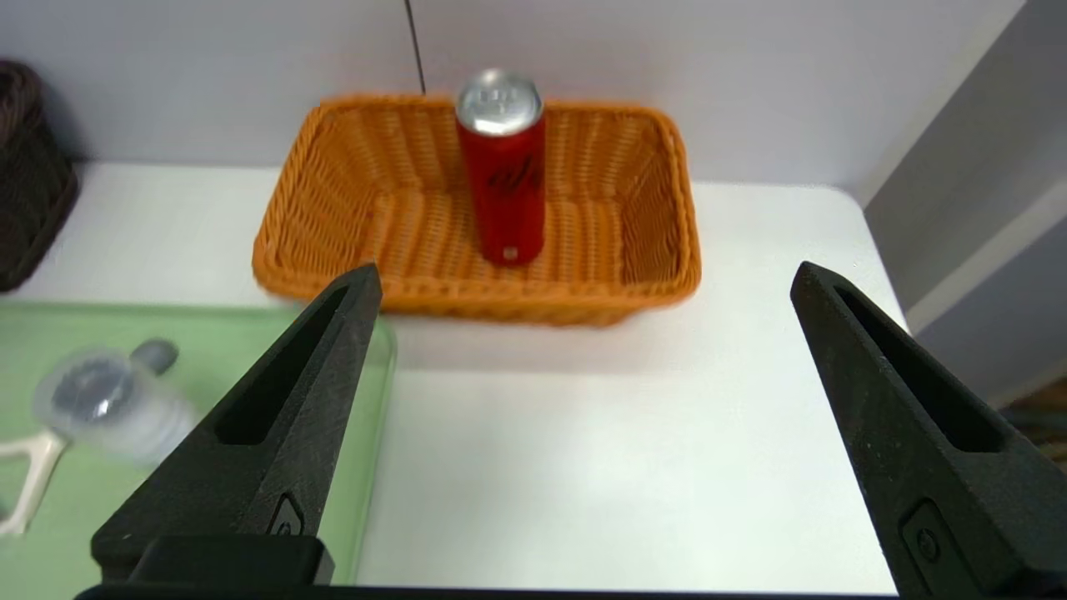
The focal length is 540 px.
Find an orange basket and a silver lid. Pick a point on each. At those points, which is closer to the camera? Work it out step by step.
Orange basket: pixel (372, 194), depth ≈ 48.1 cm
Silver lid: pixel (498, 105), depth ≈ 32.1 cm
Compare the depths: 32.1 < 48.1
Closer: silver lid
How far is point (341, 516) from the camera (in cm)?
34.4
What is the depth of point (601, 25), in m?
0.390
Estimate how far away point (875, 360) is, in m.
0.087
